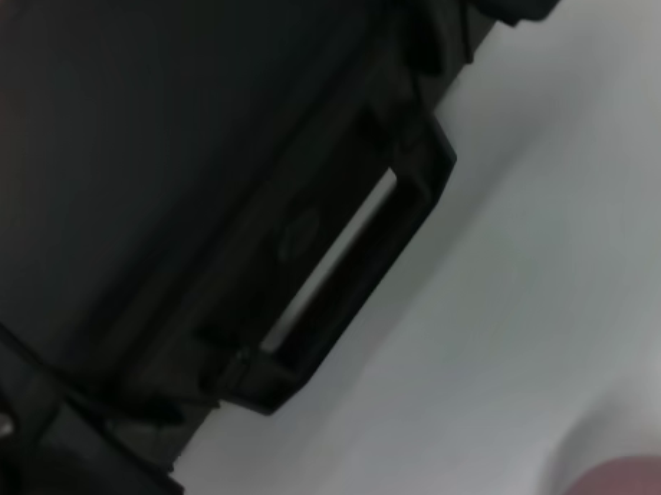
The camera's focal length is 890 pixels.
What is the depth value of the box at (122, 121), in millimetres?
239 mm.
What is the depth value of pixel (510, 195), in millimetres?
319 mm.
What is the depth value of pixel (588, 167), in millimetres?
316 mm.
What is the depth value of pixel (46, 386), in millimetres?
230 mm.
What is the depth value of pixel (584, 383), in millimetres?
309 mm.
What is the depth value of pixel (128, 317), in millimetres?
236 mm.
